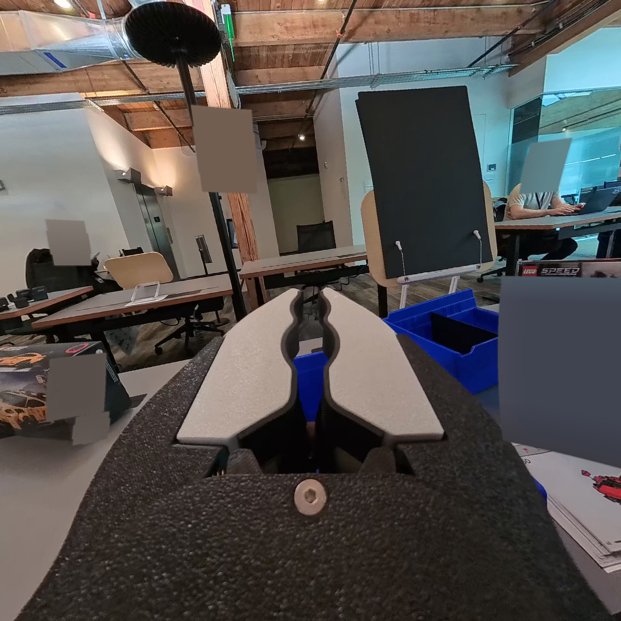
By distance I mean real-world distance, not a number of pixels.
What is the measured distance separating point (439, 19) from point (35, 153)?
19.051 feet

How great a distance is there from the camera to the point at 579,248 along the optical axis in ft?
12.688

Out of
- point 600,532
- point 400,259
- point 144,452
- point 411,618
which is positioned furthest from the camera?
point 400,259

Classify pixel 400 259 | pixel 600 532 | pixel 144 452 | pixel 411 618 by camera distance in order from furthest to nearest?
pixel 400 259 > pixel 600 532 > pixel 144 452 > pixel 411 618

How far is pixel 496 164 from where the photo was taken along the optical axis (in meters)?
4.970

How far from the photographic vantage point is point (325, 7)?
3314 mm

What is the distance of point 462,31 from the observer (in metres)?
3.710

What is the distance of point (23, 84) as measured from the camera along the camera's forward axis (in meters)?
3.500

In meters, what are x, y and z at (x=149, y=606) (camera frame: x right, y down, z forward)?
(-0.023, 0.042, 0.039)

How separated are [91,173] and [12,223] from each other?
4.420ft

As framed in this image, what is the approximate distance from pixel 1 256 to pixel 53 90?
2434 millimetres

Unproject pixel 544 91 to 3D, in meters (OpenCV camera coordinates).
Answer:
(3.643, -3.398, 4.163)

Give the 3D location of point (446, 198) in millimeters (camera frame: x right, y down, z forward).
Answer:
(334, -273, 660)

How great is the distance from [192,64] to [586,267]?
1.894 metres

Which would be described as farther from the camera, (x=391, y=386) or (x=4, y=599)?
(x=4, y=599)

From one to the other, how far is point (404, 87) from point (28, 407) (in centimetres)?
577.7

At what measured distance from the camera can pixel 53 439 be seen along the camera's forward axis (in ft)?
1.562

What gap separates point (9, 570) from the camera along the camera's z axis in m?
0.285

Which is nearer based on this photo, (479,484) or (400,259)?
(479,484)

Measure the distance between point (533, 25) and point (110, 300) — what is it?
6.421 metres

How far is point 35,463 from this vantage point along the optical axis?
0.429m

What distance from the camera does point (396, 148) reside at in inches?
25.26

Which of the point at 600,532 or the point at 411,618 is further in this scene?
the point at 600,532
